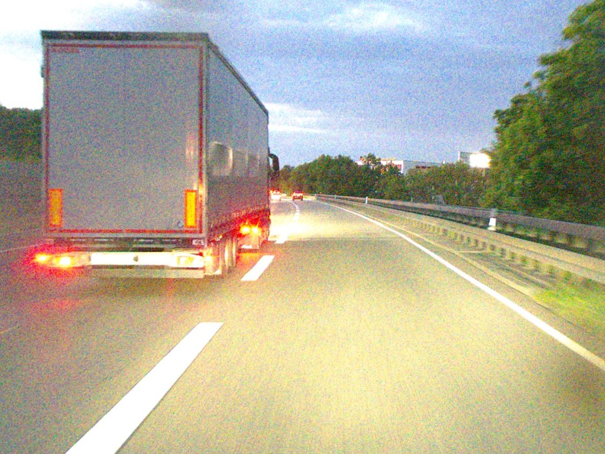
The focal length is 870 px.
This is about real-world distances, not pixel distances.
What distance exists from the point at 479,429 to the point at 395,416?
24.1 inches

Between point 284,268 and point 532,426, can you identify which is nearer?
point 532,426

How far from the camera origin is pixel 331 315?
11538 mm

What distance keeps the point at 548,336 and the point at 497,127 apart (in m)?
30.0

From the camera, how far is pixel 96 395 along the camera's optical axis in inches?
272

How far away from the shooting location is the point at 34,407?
665 centimetres

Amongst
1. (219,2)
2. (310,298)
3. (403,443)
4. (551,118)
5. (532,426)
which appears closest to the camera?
(403,443)

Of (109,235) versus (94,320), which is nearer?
(94,320)

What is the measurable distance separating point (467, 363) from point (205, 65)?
274 inches

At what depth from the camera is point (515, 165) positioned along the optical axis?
117ft

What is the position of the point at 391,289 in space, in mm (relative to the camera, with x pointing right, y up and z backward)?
(1517, -1005, -14697)

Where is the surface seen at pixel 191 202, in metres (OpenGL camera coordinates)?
(-1.55, 0.33, -12.28)

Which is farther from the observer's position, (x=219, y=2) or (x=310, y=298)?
(x=310, y=298)

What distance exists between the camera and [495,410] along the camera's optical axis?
6.35 meters

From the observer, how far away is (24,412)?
6.42 metres

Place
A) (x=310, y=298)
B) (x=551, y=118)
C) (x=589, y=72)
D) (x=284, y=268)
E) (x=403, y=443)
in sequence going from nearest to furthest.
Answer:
(x=403, y=443), (x=310, y=298), (x=284, y=268), (x=589, y=72), (x=551, y=118)

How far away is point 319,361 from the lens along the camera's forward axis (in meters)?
8.36

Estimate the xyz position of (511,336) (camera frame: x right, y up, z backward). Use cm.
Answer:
(238, -119, -977)

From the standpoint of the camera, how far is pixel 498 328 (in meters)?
10.2

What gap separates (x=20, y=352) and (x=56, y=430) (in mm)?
3281

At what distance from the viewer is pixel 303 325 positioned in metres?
10.6

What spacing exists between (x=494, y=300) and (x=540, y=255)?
10.7ft

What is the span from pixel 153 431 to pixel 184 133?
666cm
